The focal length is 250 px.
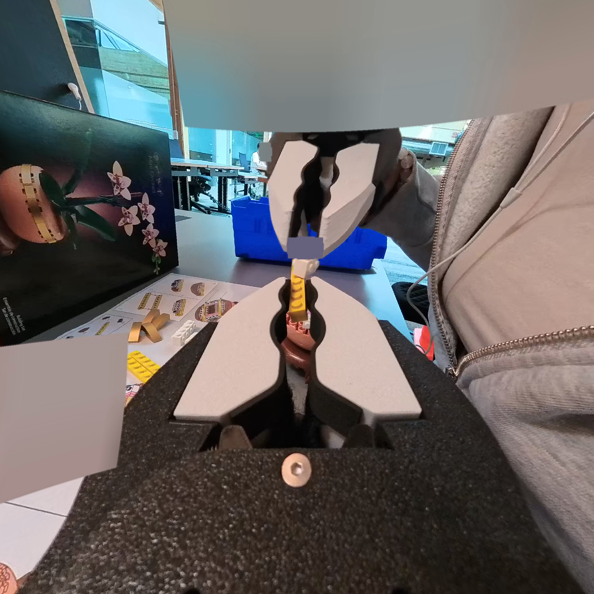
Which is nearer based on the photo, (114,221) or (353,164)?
(353,164)

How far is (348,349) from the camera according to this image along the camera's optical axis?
8.2cm

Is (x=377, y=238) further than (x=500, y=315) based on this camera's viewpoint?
Yes

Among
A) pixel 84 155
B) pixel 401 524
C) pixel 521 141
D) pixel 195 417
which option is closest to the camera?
pixel 401 524

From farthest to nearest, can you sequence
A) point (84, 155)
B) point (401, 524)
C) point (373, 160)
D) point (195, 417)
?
1. point (84, 155)
2. point (373, 160)
3. point (195, 417)
4. point (401, 524)

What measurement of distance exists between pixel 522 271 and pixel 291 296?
166mm

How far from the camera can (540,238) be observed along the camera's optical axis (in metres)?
0.170

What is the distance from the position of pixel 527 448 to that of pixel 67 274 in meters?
0.381

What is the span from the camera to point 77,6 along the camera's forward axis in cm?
341.3

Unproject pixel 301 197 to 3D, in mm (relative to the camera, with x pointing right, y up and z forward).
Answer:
(3, 62, 154)

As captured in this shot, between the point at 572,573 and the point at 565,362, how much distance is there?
0.305 feet

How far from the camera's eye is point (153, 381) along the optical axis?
7.3cm

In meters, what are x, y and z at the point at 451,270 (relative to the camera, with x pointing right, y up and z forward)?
(0.156, 0.027, 0.252)

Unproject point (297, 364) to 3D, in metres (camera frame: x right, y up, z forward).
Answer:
(0.000, -0.058, 0.213)

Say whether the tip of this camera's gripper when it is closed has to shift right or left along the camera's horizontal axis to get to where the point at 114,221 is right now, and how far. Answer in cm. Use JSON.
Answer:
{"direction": "left", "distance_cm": 20.7}

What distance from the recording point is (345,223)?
0.143m

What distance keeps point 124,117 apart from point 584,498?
6018mm

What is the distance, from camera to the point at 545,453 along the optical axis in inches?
4.90

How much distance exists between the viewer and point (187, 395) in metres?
0.069

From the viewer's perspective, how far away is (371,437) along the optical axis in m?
0.058

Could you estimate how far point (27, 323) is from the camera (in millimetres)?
220

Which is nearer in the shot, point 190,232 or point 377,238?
point 377,238

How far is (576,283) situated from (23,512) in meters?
0.307

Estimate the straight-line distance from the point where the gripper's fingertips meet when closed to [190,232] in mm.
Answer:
564

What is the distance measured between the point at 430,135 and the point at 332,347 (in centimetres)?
611.0

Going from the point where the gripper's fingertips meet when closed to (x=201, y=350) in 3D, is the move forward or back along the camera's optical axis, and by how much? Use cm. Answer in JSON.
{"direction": "back", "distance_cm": 6.1}

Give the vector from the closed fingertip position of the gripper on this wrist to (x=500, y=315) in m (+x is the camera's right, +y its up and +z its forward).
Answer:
(0.144, -0.022, 0.033)
